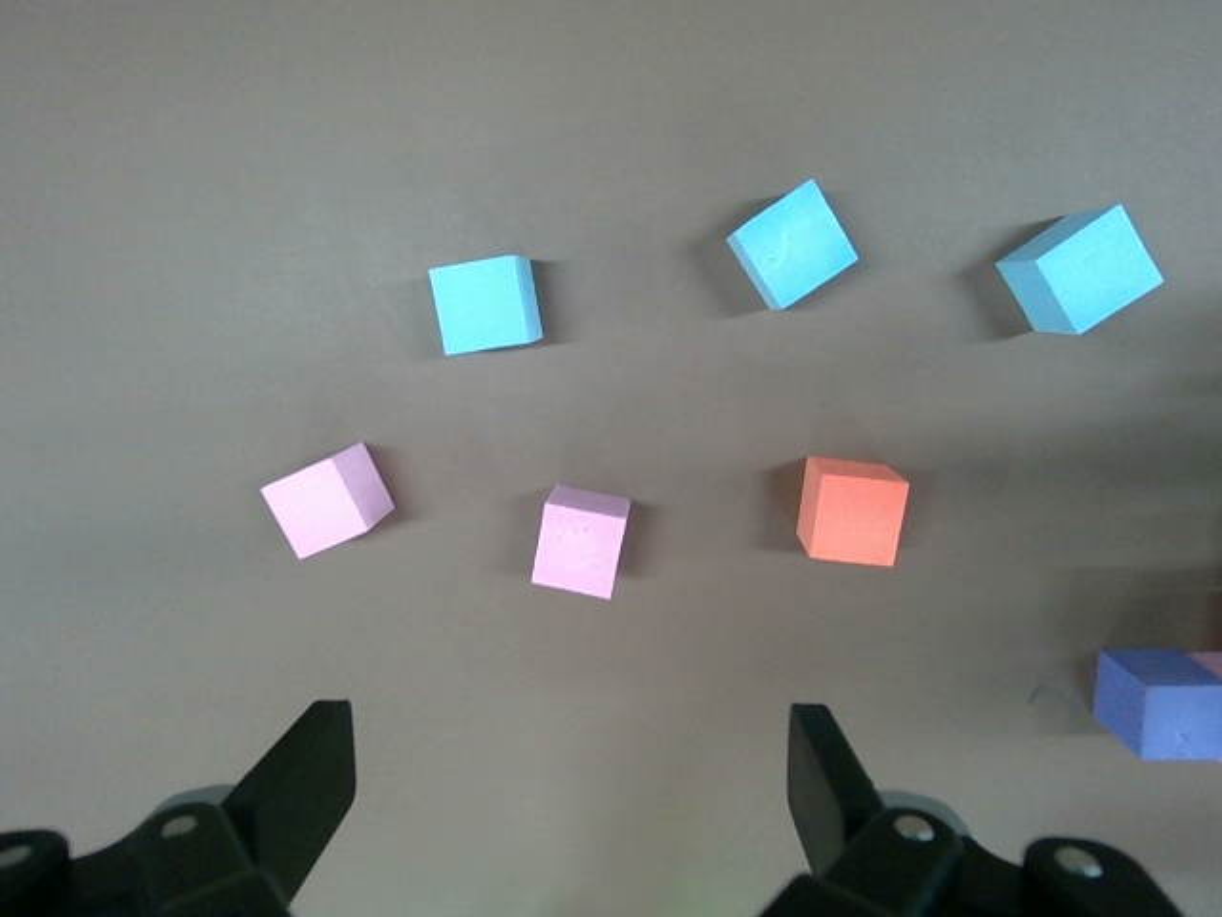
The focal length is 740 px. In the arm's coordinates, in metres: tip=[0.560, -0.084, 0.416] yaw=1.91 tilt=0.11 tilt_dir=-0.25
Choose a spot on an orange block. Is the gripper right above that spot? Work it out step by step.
Orange block: pixel (850, 516)
Spot straight below the gripper: (637, 448)
Error right in the picture: about 0.150 m
Error up in the picture: about -0.040 m
Picture right, in the arm's axes = (cos(yaw), sin(yaw)) = (cos(1.91), sin(1.91)) = (-0.333, 0.943)
Picture up, in the arm's axes = (-sin(yaw), cos(yaw)) = (-0.943, -0.333)
Move = error right * picture right + error up * picture up = 0.150 * (-0.333, 0.943) + (-0.040) * (-0.943, -0.333) = (-0.012, 0.155) m
Target = tip + move = (0.560, -0.084) + (-0.012, 0.155) = (0.548, 0.071) m
Distance to move = sqrt((-0.012)^2 + 0.155^2) = 0.155 m
Lined up (within 0.02 m)? 0.155 >= 0.02, so no
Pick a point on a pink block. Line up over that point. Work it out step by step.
Pink block: pixel (333, 501)
Spot straight below the gripper: (637, 448)
Error right in the picture: about -0.222 m
Error up in the picture: about -0.028 m
Picture right, in the arm's axes = (cos(yaw), sin(yaw)) = (cos(1.91), sin(1.91)) = (-0.333, 0.943)
Picture up, in the arm's axes = (-sin(yaw), cos(yaw)) = (-0.943, -0.333)
Move = error right * picture right + error up * picture up = -0.222 * (-0.333, 0.943) + (-0.028) * (-0.943, -0.333) = (0.100, -0.200) m
Target = tip + move = (0.560, -0.084) + (0.100, -0.200) = (0.660, -0.284) m
Distance to move = sqrt(0.100^2 + (-0.200)^2) = 0.224 m
Lined up before the move (within 0.02 m)? 0.224 >= 0.02, so no
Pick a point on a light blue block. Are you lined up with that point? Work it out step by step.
Light blue block: pixel (791, 247)
Spot straight below the gripper: (637, 448)
Error right in the picture: about 0.104 m
Error up in the picture: about 0.142 m
Picture right, in the arm's axes = (cos(yaw), sin(yaw)) = (cos(1.91), sin(1.91)) = (-0.333, 0.943)
Picture up, in the arm's axes = (-sin(yaw), cos(yaw)) = (-0.943, -0.333)
Move = error right * picture right + error up * picture up = 0.104 * (-0.333, 0.943) + 0.142 * (-0.943, -0.333) = (-0.169, 0.051) m
Target = tip + move = (0.560, -0.084) + (-0.169, 0.051) = (0.391, -0.033) m
Distance to move = sqrt((-0.169)^2 + 0.051^2) = 0.177 m
Lined up (within 0.02 m)? 0.177 >= 0.02, so no
